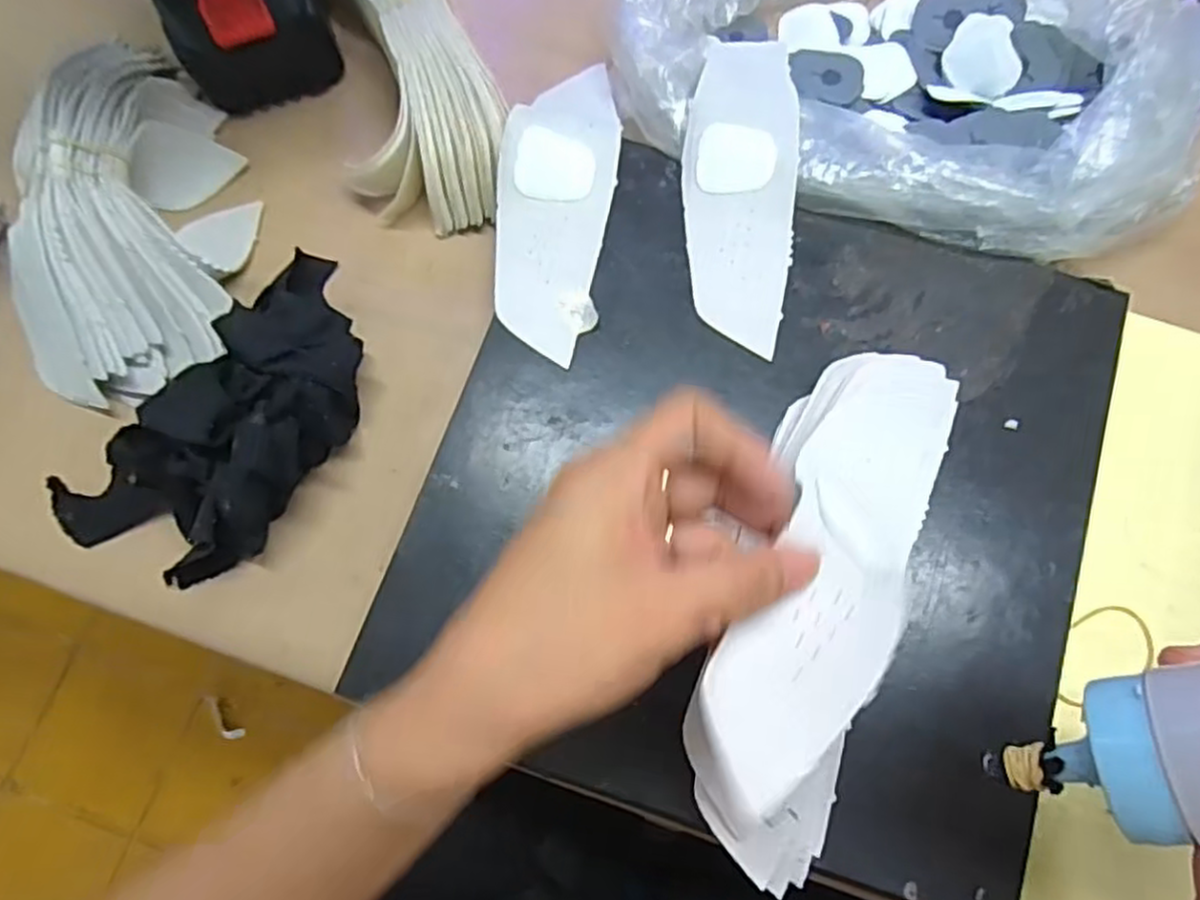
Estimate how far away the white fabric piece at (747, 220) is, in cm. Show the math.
Edges: (739, 42), (739, 345)
Real span ~ 15.4 cm
Span in pixels = 345 - 42 = 303 px
Focal length ~ 720 px
Depth = focal length * real span / span in pixels = 720 * 15.4 / 303 = 36.6 cm
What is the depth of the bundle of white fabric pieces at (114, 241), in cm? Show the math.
Edges: (128, 45), (130, 406)
Real span ~ 17.9 cm
Span in pixels = sqrt((130 - 128)**2 + (406 - 45)**2) = 361 px
Depth = focal length * real span / span in pixels = 720 * 17.9 / 361 = 35.7 cm
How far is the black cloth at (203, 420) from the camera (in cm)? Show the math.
Edges: (59, 527), (336, 268)
Real span ~ 17.5 cm
Span in pixels = sqrt((336 - 59)**2 + (527 - 268)**2) = 379 px
Depth = focal length * real span / span in pixels = 720 * 17.5 / 379 = 33.2 cm
